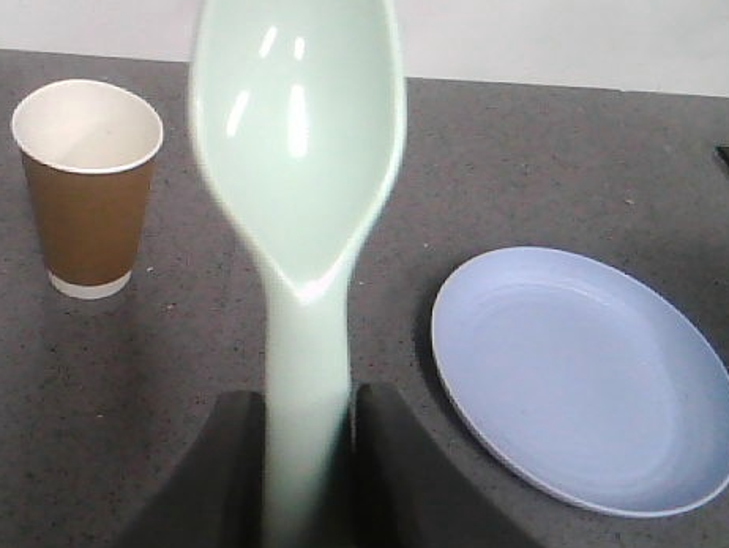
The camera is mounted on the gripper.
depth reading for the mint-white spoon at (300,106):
0.133 metres
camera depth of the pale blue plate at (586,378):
0.585 metres
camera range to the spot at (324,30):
0.138 metres
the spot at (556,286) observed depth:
0.634 metres
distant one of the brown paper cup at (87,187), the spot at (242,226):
the brown paper cup at (87,187)
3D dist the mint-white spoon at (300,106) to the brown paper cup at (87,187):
0.344 metres
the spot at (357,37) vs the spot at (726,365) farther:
the spot at (726,365)
